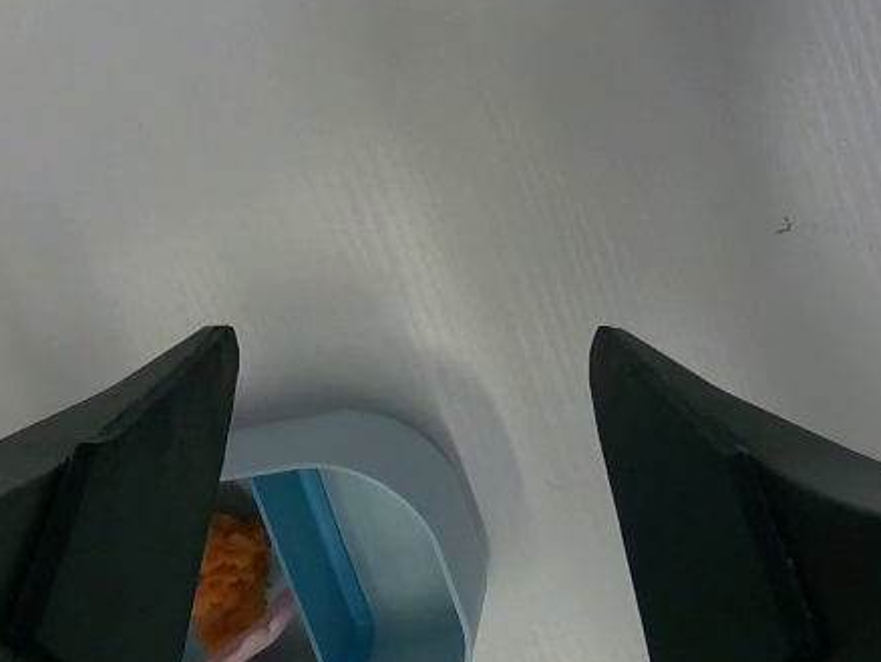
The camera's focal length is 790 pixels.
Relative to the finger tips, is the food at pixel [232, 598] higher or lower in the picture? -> The food at pixel [232, 598] is lower in the picture.
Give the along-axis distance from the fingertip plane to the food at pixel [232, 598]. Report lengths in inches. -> That'd be 0.2 in.
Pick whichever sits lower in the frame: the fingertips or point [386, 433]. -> Point [386, 433] is lower in the frame.
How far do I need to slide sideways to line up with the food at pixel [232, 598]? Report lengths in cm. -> Roughly 6.8 cm left.
